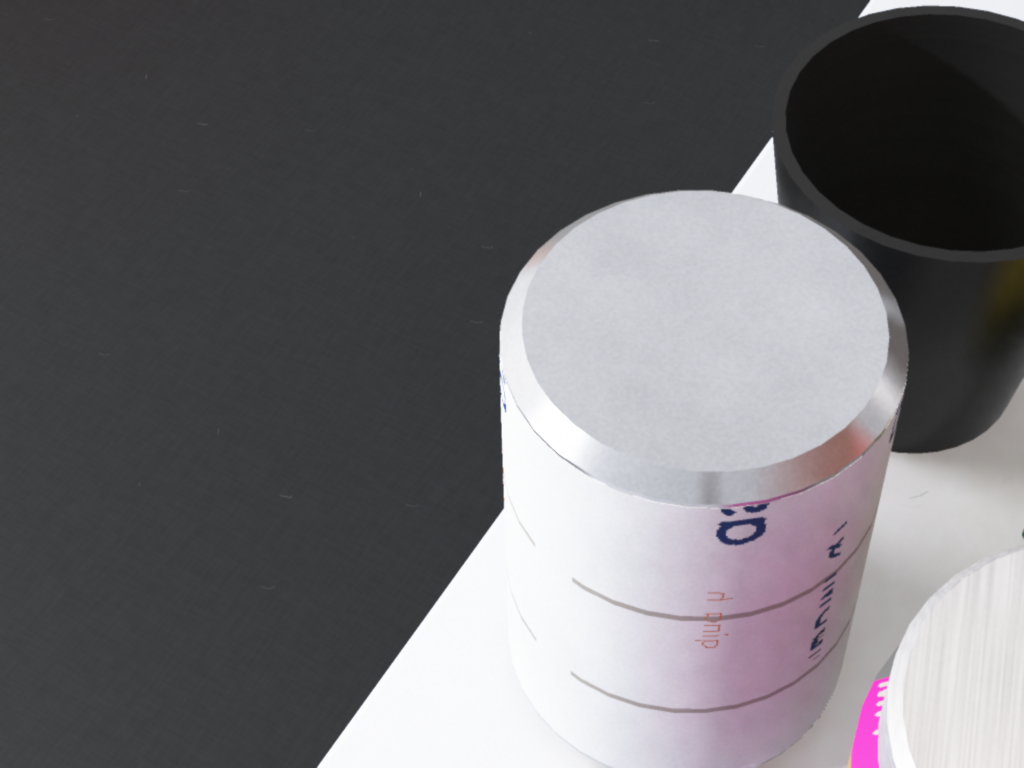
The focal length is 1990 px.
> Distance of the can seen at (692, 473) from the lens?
About 0.338 metres.
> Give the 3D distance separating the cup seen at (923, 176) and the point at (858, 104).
About 0.030 metres.
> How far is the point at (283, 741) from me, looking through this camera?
About 1.283 metres.
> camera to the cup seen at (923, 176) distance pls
About 0.482 metres.
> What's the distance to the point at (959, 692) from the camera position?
About 0.295 metres.
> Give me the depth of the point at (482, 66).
About 1.674 metres.
